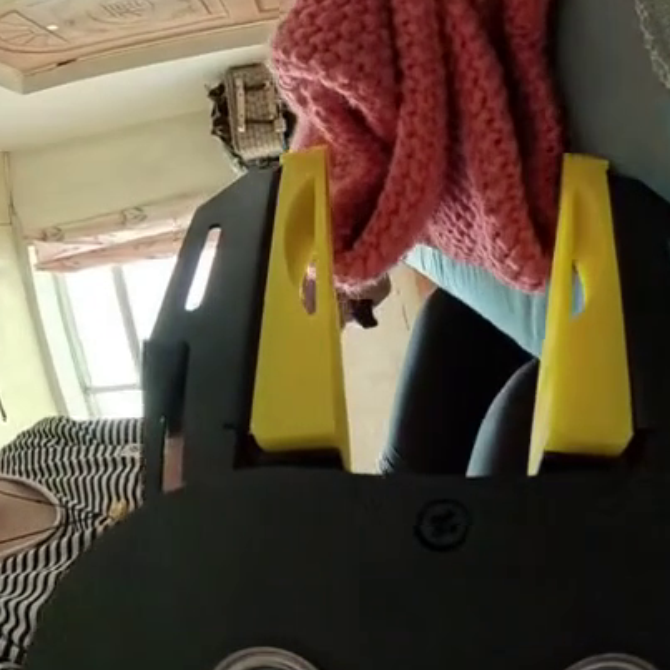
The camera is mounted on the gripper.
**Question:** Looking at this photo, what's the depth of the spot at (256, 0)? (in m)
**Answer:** Approx. 1.73 m.

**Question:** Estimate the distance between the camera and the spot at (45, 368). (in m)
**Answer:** Approx. 3.77 m.

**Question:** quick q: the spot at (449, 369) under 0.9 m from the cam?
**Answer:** Yes.

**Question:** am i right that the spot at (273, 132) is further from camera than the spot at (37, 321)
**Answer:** No.

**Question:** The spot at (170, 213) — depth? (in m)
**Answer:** Approx. 3.32 m.

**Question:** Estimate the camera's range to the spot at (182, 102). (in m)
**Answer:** Approx. 2.95 m.

